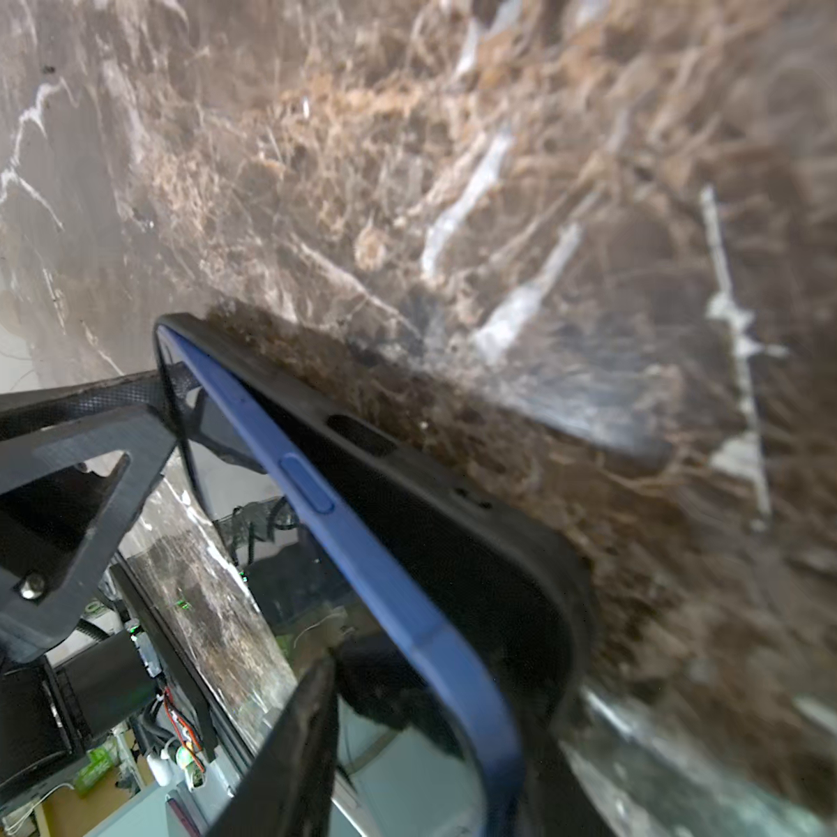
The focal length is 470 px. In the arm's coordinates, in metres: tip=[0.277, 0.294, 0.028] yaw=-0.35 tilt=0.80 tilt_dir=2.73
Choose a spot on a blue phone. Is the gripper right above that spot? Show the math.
Blue phone: pixel (306, 503)
Going straight down, the gripper lands at: (455, 634)
Gap right in the picture ≈ -0.013 m
Gap up in the picture ≈ 0.039 m
Picture right, in the arm's axes = (cos(yaw), sin(yaw)) = (cos(-0.35), sin(-0.35)) = (0.939, -0.343)
Picture up, in the arm's axes = (-sin(yaw), cos(yaw)) = (0.343, 0.939)
Move = gap right × picture right + gap up × picture up = -0.013 × (0.939, -0.343) + 0.039 × (0.343, 0.939) = (0.001, 0.041) m
Target = tip + move = (0.277, 0.294) + (0.001, 0.041) = (0.278, 0.335) m
Length of the move = √(0.001² + 0.041²) = 0.041 m
Lined up (within 0.02 m)? 0.041 ≥ 0.02, so no
